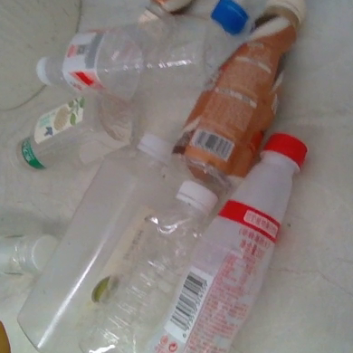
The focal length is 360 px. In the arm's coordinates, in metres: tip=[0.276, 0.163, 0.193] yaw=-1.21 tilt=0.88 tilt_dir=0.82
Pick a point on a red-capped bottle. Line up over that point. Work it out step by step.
Red-capped bottle: at (233, 258)
Spot straight below the gripper: (308, 323)
Gap right in the image ~ -0.033 m
Gap up in the image ~ 0.040 m
Image right, in the arm's axes = (cos(yaw), sin(yaw)) = (cos(-1.21), sin(-1.21)) = (0.353, -0.936)
Image up, in the arm's axes = (-sin(yaw), cos(yaw)) = (0.936, 0.353)
Move = gap right * image right + gap up * image up = -0.033 * (0.353, -0.936) + 0.040 * (0.936, 0.353) = (0.026, 0.045) m
Goal = tip + move = (0.276, 0.163) + (0.026, 0.045) = (0.302, 0.208) m
Distance to move = sqrt(0.026**2 + 0.045**2) = 0.052 m
Lined up before moving (within 0.02 m)? 0.052 >= 0.02, so no
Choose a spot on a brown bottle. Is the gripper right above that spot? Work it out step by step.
Brown bottle: at (242, 112)
Spot straight below the gripper: (308, 323)
Gap right in the image ~ -0.019 m
Gap up in the image ~ 0.141 m
Image right, in the arm's axes = (cos(yaw), sin(yaw)) = (cos(-1.21), sin(-1.21)) = (0.353, -0.936)
Image up, in the arm's axes = (-sin(yaw), cos(yaw)) = (0.936, 0.353)
Move = gap right * image right + gap up * image up = -0.019 * (0.353, -0.936) + 0.141 * (0.936, 0.353) = (0.125, 0.068) m
Goal = tip + move = (0.276, 0.163) + (0.125, 0.068) = (0.401, 0.231) m
Distance to move = sqrt(0.125**2 + 0.068**2) = 0.142 m
Lined up (within 0.02 m)? 0.142 >= 0.02, so no
